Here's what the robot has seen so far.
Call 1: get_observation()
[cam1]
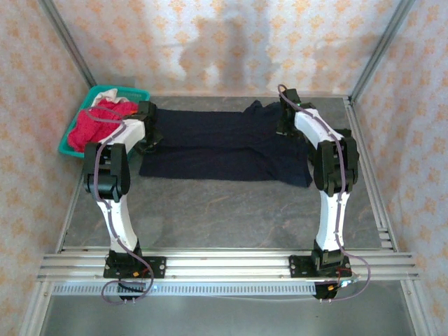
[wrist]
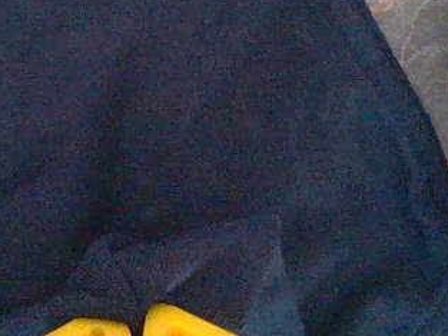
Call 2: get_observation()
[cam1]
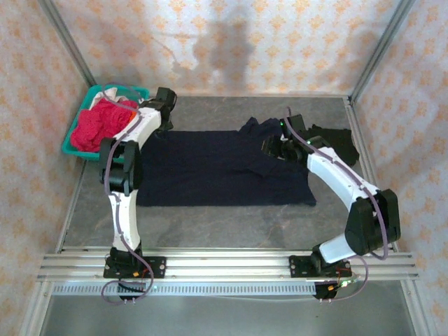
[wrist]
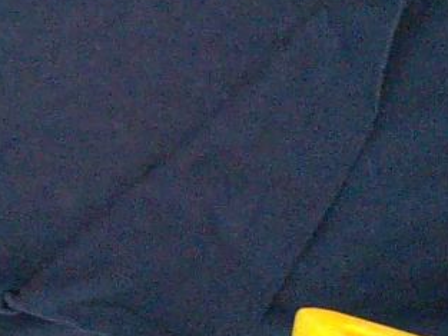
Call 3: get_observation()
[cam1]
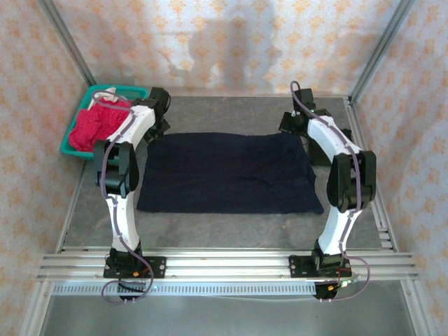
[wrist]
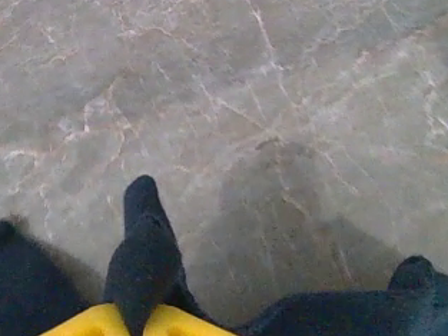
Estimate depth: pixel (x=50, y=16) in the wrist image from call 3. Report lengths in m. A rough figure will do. 0.21 m
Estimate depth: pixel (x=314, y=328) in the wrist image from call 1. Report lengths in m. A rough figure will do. 0.16 m
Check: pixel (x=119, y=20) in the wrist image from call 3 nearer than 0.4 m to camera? Yes
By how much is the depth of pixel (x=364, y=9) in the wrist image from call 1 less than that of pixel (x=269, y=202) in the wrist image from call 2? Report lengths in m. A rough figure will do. 0.07 m
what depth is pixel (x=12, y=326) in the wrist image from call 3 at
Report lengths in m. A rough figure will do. 0.20 m
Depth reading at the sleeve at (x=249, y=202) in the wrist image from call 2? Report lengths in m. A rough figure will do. 0.23 m
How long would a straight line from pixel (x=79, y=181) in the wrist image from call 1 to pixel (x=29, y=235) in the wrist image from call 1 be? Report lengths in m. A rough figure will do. 0.02 m
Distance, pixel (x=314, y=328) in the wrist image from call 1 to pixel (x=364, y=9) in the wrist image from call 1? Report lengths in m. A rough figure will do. 0.09 m
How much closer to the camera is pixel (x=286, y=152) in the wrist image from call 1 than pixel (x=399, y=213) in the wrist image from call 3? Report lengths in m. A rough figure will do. 0.05 m
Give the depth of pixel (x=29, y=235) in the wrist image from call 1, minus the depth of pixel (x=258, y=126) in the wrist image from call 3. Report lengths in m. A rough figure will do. -0.06 m
